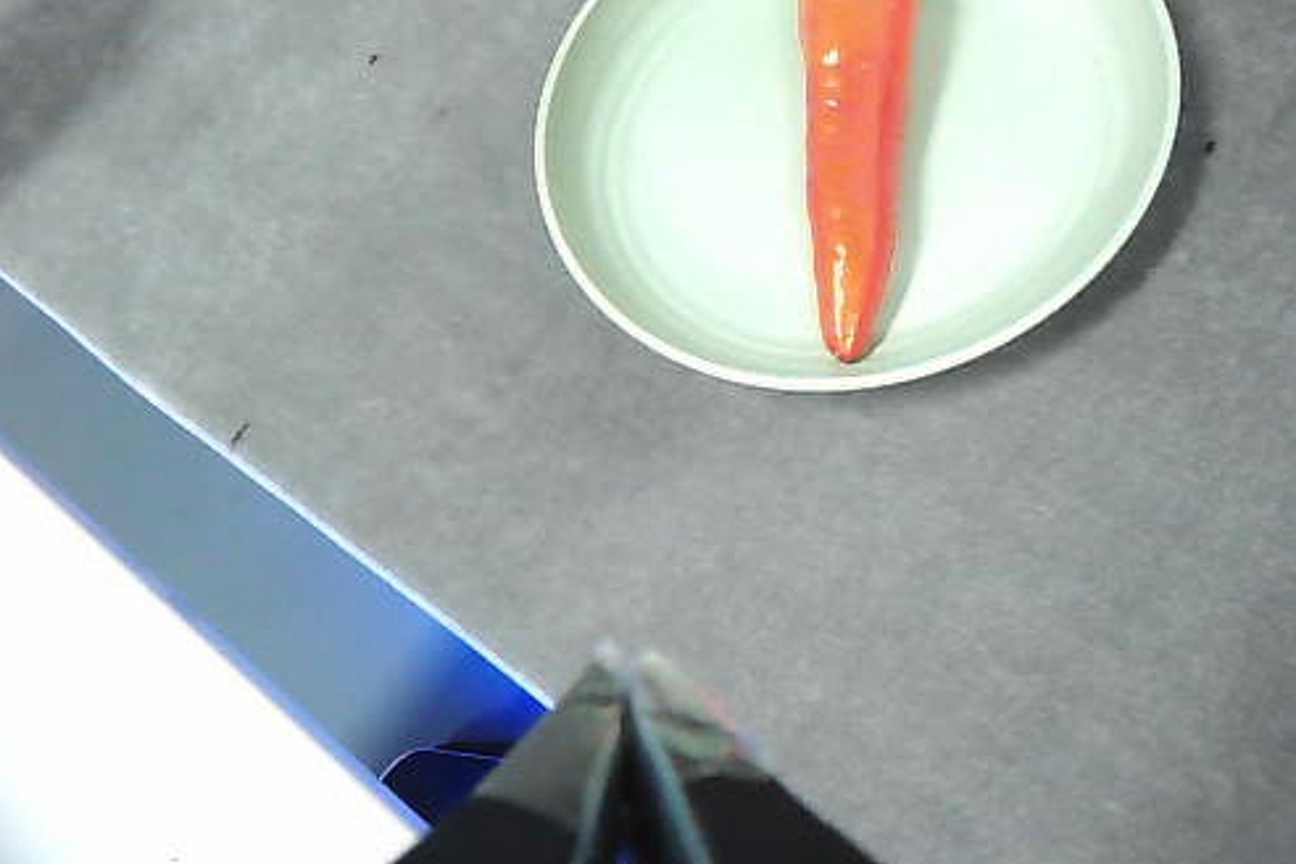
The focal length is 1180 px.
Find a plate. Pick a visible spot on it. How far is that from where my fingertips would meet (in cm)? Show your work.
Where the fingertips would meet: at (628, 686), depth ≈ 13.4 cm
Plate: at (1031, 119), depth ≈ 37.9 cm
Ahead = object depth - fingertip depth = 37.9 - 13.4 = 24.5 cm
Right of the fingertips ≈ 12.8 cm
Down from the fingertips ≈ -13.3 cm
Total distance = √(ahead² + right² + down²) = √(24.5² + 12.8² + (-13.3)²) = 30.7 cm
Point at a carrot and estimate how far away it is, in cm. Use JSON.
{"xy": [854, 119], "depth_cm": 36.2}
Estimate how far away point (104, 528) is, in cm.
42.6
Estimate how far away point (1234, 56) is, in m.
0.373
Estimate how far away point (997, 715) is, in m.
0.322
